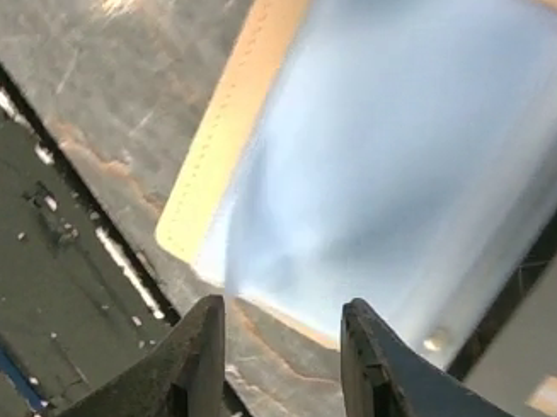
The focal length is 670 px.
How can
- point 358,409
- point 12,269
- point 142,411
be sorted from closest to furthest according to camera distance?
1. point 142,411
2. point 358,409
3. point 12,269

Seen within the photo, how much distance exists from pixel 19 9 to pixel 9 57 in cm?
1.3

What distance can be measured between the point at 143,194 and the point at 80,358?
0.061 metres

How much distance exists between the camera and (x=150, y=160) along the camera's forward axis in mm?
180

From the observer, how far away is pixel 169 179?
0.593 ft

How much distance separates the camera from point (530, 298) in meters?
0.162

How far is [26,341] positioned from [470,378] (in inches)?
5.33

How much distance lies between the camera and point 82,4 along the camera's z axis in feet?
0.554

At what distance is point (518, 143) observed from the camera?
15.0 cm

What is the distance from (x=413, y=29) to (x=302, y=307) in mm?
79

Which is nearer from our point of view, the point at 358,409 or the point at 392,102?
the point at 358,409

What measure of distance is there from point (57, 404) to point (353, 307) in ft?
0.415

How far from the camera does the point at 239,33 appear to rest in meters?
0.162

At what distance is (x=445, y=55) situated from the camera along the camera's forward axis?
0.488ft

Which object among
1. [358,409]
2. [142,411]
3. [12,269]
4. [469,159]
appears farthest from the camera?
[12,269]

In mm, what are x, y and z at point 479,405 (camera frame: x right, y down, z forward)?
(26, 26, 85)

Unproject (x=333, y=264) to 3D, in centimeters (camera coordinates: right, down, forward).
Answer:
(1.5, 1.5, 17.8)

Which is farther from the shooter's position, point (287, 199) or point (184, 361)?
point (287, 199)

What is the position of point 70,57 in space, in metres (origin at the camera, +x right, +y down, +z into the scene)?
(-0.054, -0.039, 0.175)

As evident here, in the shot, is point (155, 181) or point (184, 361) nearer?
point (184, 361)

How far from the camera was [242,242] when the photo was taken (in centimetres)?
18.2

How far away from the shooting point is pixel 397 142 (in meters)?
0.159
